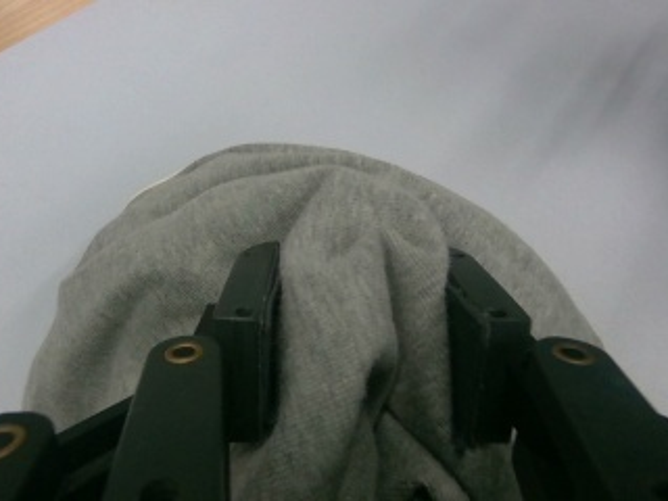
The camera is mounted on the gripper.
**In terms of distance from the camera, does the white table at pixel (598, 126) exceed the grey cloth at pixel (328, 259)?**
Yes

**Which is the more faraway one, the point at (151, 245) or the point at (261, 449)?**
The point at (151, 245)

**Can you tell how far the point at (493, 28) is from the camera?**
34.0 cm

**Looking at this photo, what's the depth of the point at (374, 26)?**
33.1 cm

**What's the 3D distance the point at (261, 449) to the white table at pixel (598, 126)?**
30.6 cm

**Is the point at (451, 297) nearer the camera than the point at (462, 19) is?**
Yes

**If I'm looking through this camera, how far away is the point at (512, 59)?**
32.3 cm

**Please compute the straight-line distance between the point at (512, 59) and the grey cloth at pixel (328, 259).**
29.1 cm

